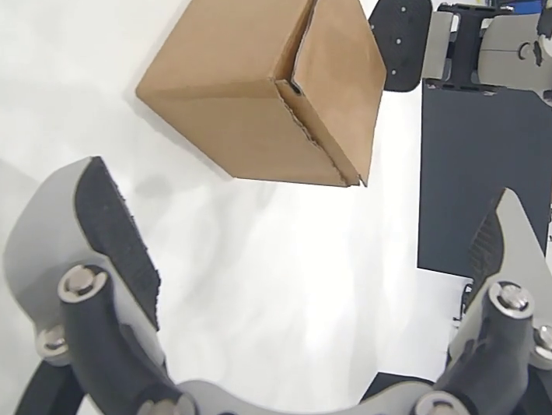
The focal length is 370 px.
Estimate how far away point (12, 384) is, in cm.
12.9
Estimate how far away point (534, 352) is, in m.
0.075
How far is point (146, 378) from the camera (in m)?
0.063
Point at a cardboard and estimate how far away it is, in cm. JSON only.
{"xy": [270, 72], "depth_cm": 13.2}
